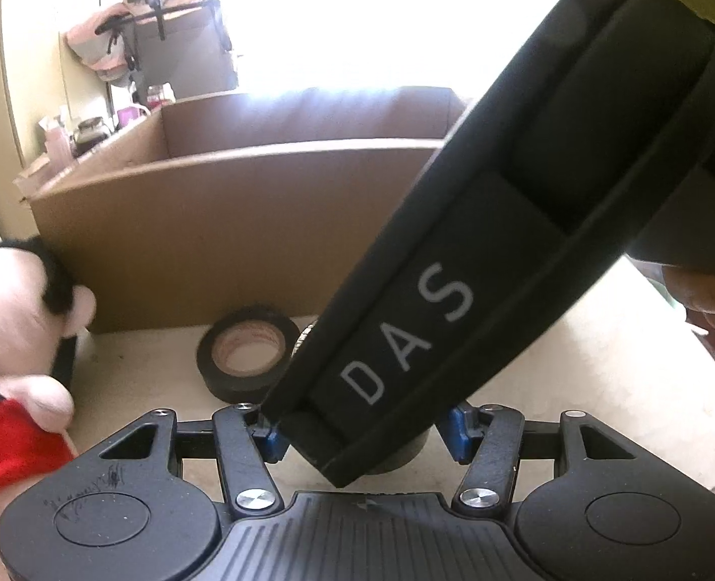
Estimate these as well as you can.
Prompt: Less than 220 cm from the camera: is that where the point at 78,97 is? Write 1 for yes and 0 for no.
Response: 1

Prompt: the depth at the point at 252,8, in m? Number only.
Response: 1.208

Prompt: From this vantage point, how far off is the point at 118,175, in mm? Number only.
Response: 191

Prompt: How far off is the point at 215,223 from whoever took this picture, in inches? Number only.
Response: 8.8

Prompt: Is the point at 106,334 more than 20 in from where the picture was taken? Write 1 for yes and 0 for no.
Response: 0

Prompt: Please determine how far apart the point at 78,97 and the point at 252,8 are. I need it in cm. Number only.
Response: 78.4

